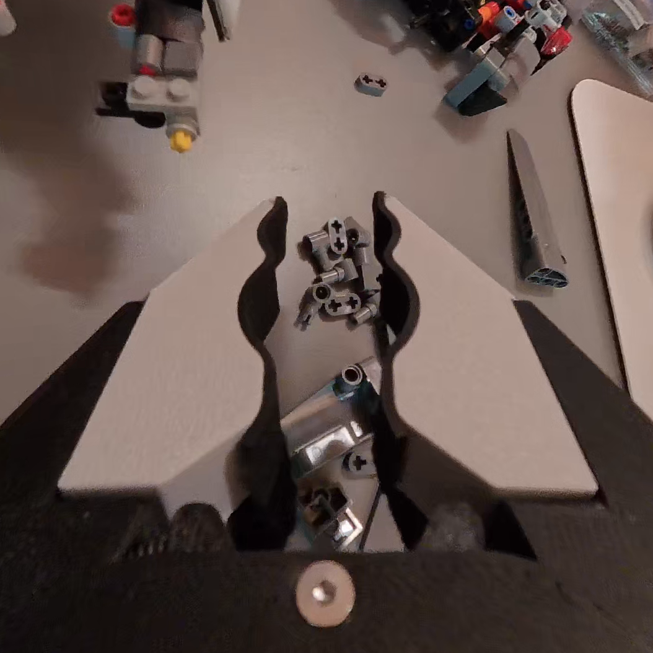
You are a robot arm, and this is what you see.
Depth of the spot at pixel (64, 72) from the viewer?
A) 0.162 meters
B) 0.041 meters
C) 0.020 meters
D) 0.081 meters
A
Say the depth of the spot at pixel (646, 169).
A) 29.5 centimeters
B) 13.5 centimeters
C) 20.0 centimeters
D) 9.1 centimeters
A
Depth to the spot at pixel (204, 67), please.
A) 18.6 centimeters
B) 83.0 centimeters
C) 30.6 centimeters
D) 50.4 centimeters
A
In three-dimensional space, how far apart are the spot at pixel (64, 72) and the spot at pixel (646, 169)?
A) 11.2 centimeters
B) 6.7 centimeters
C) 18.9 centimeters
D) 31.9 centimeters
D
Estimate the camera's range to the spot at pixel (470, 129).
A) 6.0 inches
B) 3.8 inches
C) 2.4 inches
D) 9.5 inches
D
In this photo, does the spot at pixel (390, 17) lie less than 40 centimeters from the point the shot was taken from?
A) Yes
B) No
A
